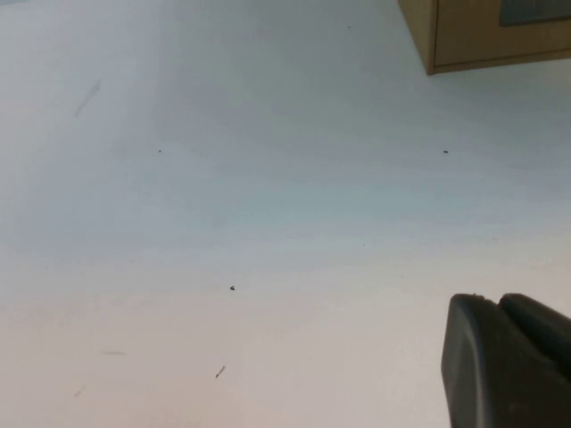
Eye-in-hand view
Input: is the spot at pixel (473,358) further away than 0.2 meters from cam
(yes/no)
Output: No.
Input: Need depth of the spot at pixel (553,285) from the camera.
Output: About 0.215 meters.
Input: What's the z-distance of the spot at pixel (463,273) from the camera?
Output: About 0.226 meters.
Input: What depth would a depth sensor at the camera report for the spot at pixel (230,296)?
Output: About 0.239 meters.
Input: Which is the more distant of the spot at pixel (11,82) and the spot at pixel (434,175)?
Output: The spot at pixel (11,82).
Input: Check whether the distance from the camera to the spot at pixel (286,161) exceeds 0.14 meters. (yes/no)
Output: Yes.
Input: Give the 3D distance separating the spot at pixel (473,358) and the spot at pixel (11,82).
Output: About 0.469 meters.
